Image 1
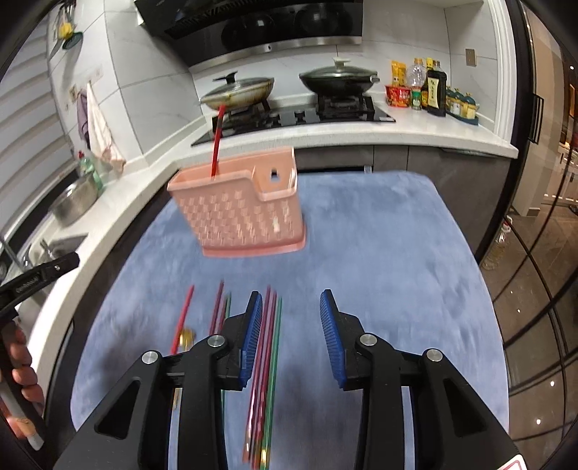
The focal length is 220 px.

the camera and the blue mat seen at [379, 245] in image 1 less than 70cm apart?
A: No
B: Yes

B

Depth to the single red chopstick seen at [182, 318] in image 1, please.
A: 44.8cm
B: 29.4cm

B

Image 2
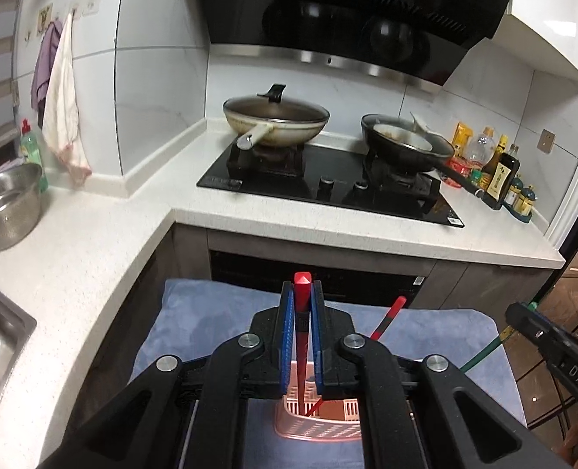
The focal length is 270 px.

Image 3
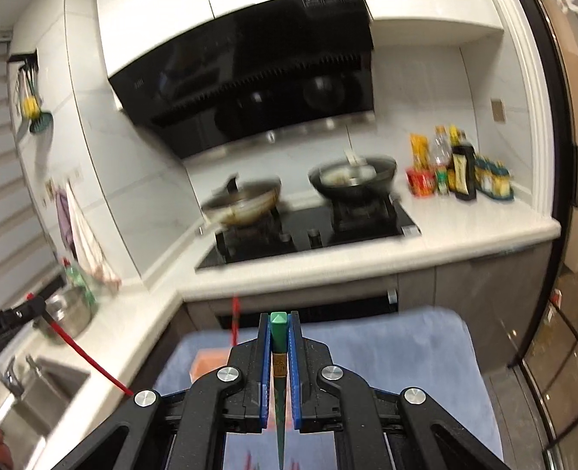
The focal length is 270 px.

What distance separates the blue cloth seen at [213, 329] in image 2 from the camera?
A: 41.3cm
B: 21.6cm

A

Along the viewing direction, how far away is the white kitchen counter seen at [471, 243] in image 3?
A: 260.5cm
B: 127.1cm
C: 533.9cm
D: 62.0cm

D

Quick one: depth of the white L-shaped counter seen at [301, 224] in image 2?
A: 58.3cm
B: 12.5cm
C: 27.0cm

A

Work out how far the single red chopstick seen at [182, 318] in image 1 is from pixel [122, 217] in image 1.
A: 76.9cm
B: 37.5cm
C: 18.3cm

B

